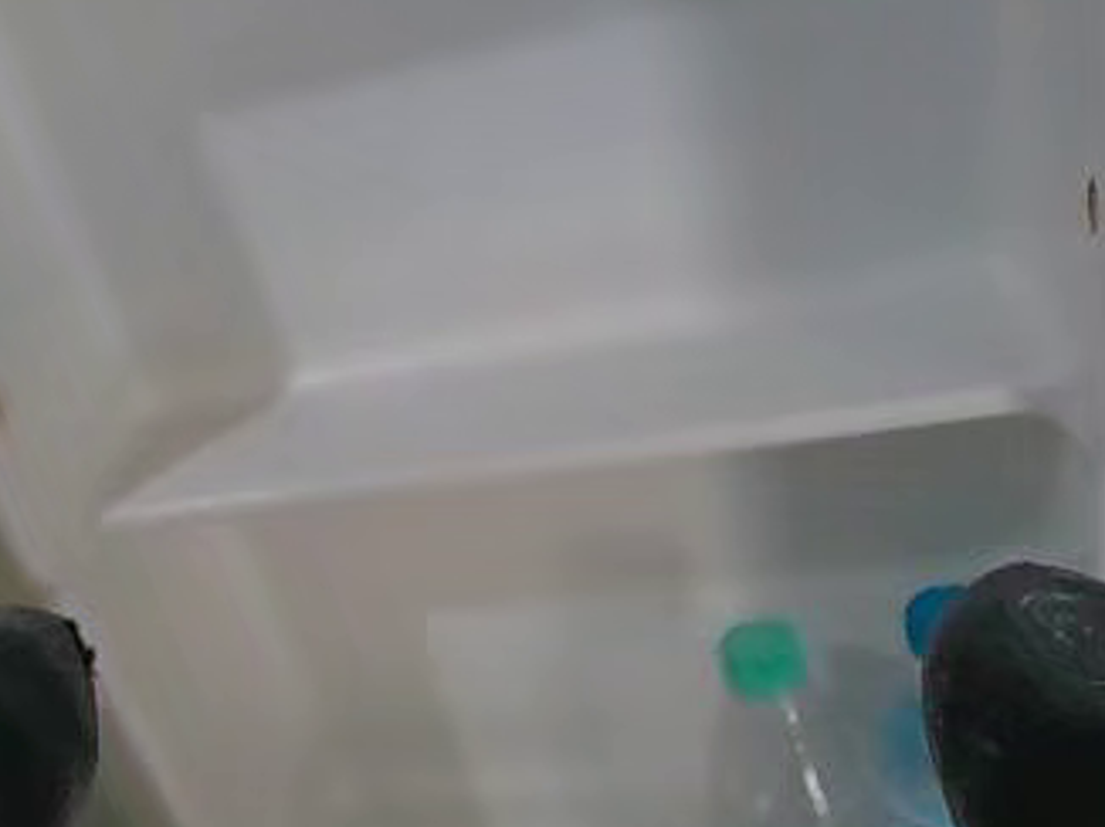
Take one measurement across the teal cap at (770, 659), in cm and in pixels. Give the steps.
Real span ≈ 3.1 cm
Opposite edges: (720, 659), (805, 659)
Apparent span = 805 − 720 = 85 px
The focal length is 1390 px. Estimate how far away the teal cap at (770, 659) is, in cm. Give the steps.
Distance = focal length × real span / apparent span = 1390 × 3.1 / 85 = 50.7 cm
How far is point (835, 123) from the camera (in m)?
0.41
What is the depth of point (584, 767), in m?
0.61
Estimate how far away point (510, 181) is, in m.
0.44
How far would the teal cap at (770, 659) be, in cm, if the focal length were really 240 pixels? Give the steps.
Distance = focal length × real span / apparent span = 240 × 3.1 / 85 = 8.8 cm
